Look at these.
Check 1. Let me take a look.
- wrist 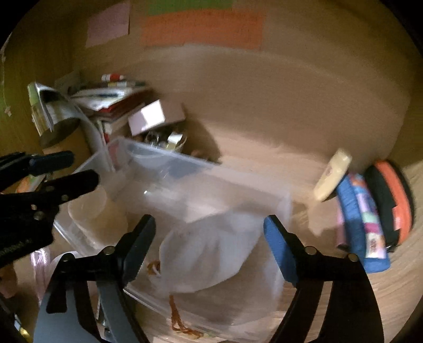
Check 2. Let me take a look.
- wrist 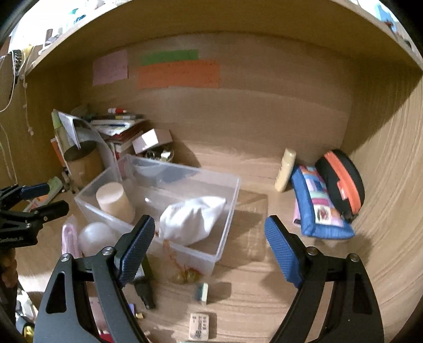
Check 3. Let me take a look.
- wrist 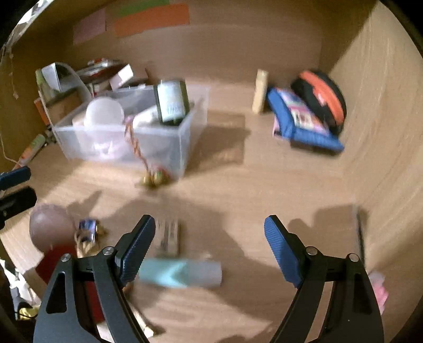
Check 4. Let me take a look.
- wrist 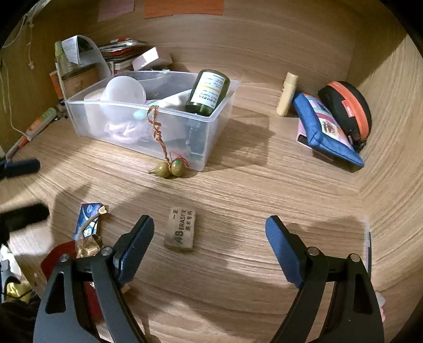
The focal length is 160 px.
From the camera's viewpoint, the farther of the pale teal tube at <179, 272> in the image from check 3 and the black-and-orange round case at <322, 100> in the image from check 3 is the black-and-orange round case.
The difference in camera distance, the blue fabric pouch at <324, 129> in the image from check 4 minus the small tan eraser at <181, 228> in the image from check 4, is 5.7 centimetres.
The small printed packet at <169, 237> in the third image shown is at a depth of 13.6 centimetres.
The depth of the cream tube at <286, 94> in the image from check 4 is 27.0 centimetres.
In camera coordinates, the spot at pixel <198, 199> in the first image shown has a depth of 23.5 centimetres.
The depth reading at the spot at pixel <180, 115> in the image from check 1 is 25.6 centimetres.
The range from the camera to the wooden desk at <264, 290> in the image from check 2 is 17.5 centimetres.
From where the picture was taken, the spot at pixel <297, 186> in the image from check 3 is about 19.3 centimetres away.
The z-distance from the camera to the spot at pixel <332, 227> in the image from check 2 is 20.2 centimetres.
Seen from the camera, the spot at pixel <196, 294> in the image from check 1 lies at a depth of 14.0 centimetres.
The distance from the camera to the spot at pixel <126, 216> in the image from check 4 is 13.9 centimetres.
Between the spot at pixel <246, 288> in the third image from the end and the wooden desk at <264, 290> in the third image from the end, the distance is 2.8 centimetres.
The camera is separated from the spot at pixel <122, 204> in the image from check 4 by 14.7 centimetres.
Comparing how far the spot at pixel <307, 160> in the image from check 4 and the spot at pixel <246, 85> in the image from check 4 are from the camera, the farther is the spot at pixel <246, 85> in the image from check 4.
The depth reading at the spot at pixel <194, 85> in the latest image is 16.4 centimetres.
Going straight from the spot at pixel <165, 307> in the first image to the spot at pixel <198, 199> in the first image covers 16.3 centimetres.
